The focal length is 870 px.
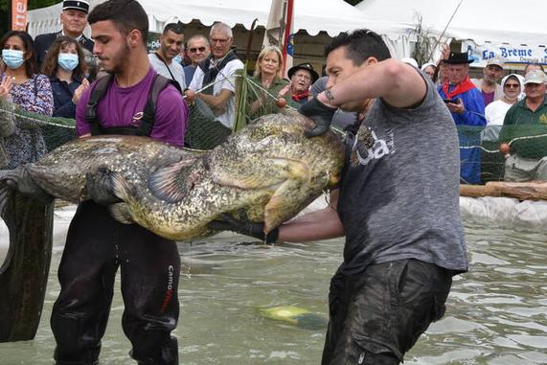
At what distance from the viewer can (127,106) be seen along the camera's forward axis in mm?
3996

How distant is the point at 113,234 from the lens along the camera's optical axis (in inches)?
156

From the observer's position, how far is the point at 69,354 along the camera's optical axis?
13.7 feet

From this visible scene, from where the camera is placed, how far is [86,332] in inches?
163

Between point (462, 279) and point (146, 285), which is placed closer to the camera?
point (146, 285)

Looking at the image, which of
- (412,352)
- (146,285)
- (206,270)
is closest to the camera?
(146,285)

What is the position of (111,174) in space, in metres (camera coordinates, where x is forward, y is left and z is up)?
(3.65, 0.68, 0.03)

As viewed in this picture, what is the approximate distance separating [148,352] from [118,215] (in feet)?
2.58

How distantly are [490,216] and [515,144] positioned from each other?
1055mm

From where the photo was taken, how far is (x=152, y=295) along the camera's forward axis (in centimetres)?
400

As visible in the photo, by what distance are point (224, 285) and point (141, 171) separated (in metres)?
3.22

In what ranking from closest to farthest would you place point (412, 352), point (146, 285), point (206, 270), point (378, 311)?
point (378, 311), point (146, 285), point (412, 352), point (206, 270)

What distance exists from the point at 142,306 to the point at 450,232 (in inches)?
58.3

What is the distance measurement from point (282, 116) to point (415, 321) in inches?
37.4

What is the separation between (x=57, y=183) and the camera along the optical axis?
3.84 metres

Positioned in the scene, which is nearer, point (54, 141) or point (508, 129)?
point (54, 141)

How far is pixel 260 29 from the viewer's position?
17227 millimetres

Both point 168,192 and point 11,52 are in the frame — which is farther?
point 11,52

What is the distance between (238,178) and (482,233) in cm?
684

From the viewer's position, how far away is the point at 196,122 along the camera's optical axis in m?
8.75

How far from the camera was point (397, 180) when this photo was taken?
336cm

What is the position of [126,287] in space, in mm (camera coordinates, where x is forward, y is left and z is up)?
(4022, 680, -489)

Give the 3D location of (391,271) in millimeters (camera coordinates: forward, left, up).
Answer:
(3310, -445, -337)
